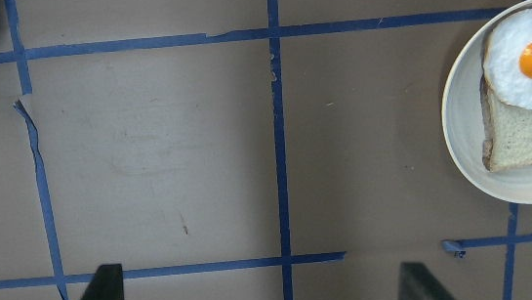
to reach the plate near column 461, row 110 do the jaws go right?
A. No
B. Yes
B
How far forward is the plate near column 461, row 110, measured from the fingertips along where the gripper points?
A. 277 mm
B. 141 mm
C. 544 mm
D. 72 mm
A
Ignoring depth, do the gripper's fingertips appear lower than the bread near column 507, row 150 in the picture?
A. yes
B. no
A
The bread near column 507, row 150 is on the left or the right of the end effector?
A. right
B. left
A
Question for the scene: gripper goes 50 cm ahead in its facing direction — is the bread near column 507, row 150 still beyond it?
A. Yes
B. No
B
